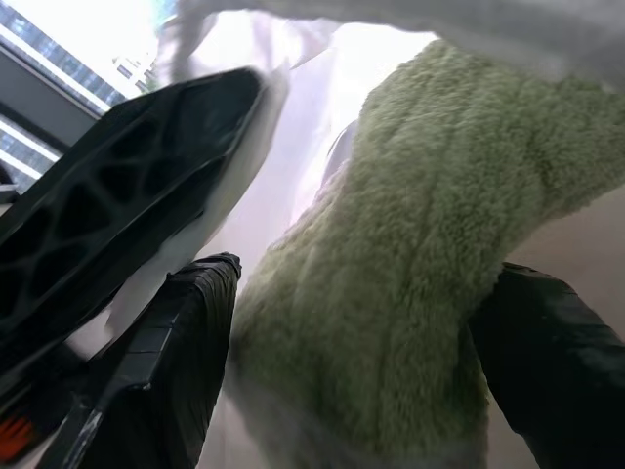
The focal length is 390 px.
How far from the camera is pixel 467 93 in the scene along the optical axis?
0.076m

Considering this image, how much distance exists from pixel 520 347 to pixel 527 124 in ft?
0.131

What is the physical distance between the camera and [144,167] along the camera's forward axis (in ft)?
0.240

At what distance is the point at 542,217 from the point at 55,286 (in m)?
0.089

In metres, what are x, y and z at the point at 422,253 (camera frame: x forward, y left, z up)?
(0.068, -0.020, -0.003)

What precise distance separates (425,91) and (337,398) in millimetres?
64

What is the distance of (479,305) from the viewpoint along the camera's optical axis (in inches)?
2.90

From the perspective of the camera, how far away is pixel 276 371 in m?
0.078

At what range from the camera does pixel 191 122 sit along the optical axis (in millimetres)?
76

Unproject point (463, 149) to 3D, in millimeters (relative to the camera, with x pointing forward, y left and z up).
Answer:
(70, -28, 16)

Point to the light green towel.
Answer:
(420, 244)

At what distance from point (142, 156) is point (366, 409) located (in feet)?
0.205

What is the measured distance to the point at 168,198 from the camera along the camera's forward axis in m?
0.074

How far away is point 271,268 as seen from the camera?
89mm

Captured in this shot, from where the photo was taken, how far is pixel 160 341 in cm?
6.0
